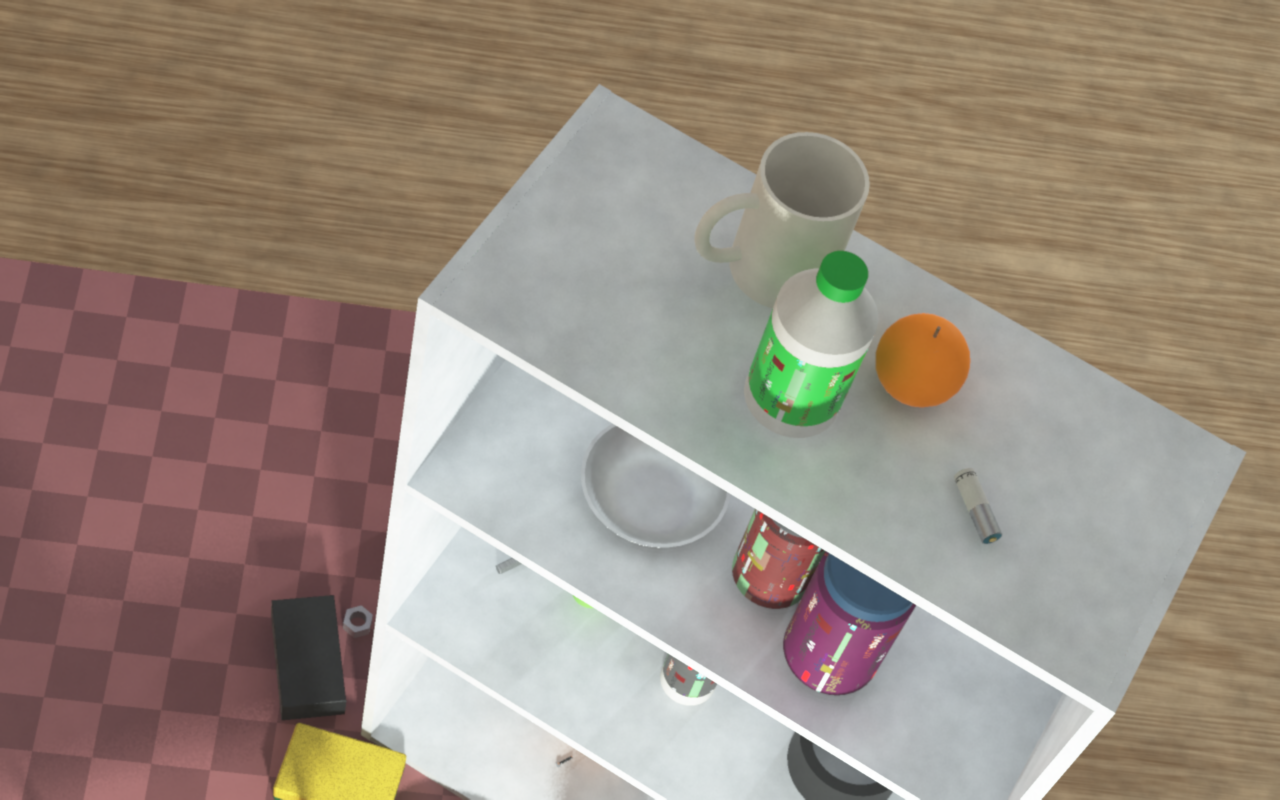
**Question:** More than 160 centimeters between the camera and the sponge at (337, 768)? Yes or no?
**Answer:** Yes.

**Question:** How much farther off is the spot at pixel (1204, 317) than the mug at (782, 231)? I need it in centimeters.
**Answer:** 207

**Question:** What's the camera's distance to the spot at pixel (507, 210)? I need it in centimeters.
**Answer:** 146

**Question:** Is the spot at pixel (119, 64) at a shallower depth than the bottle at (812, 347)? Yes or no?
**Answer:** No.

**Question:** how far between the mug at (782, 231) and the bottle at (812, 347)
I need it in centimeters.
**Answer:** 11

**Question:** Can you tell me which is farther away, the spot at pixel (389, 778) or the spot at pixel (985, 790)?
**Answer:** spot at pixel (389, 778)

